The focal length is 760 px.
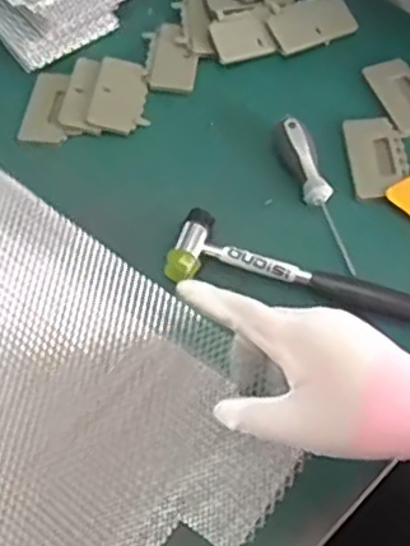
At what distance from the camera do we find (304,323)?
452 mm

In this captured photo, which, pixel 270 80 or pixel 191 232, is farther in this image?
pixel 270 80

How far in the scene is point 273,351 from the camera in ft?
1.472

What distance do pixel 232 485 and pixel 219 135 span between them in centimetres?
33.3

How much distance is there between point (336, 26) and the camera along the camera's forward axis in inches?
28.99

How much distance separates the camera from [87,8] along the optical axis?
722 millimetres

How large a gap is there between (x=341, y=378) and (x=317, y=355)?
19 mm

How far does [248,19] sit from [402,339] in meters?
0.348

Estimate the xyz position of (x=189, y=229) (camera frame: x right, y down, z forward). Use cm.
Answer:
(-1.3, -3.5, 60.7)

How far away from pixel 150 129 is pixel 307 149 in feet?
0.481

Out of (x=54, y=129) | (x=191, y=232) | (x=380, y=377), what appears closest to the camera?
(x=380, y=377)

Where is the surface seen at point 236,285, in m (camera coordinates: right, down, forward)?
(0.024, 0.010, 0.604)

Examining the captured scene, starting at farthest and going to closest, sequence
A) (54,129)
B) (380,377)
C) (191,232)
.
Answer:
(54,129), (191,232), (380,377)

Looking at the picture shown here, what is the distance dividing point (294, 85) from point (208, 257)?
8.06 inches

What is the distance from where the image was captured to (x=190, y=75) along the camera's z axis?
2.357 feet

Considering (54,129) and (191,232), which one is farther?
(54,129)

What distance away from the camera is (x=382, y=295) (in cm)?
58.2

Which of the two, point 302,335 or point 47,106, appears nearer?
point 302,335

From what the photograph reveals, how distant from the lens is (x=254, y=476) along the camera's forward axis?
474mm

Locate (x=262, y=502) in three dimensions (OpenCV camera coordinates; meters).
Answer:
(0.035, 0.139, 0.470)

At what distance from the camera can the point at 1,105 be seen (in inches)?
28.23

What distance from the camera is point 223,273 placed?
605 millimetres

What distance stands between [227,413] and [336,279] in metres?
0.171
